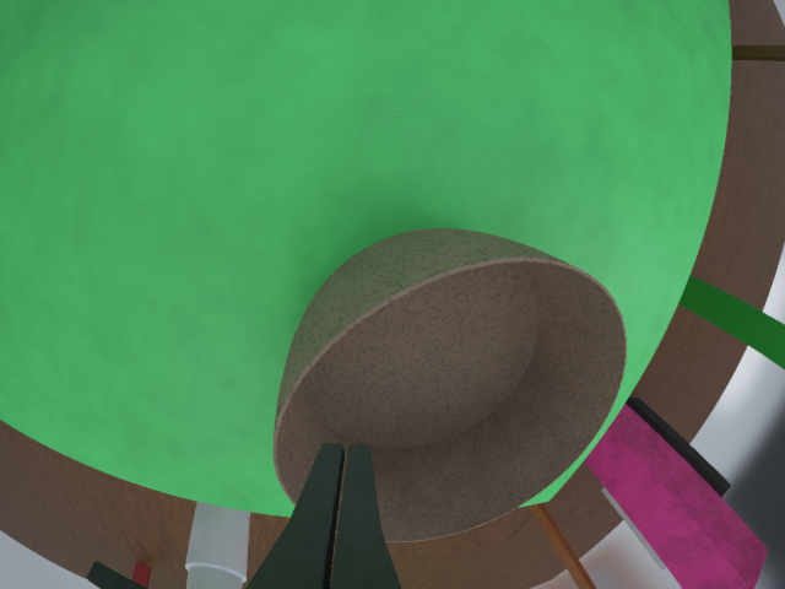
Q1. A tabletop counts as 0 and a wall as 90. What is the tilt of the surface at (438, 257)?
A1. 89°

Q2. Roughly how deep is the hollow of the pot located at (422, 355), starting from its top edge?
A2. 86 mm

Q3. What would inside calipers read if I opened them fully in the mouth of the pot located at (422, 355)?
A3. 194 mm

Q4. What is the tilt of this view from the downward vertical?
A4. 25°

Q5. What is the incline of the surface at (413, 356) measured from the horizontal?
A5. 0°

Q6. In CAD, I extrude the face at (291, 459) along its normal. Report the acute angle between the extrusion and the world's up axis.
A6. 89°

